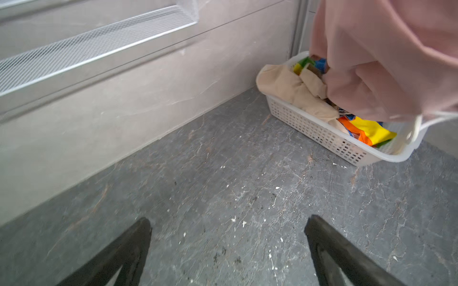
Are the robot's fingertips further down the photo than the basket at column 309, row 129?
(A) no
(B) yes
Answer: B
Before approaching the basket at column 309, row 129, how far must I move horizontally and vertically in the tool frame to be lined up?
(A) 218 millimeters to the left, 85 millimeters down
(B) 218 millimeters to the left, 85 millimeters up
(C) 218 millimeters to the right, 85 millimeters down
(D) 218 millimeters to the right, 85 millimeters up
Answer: C
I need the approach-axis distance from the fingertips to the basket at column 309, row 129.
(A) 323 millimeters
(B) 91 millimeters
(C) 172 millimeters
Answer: A
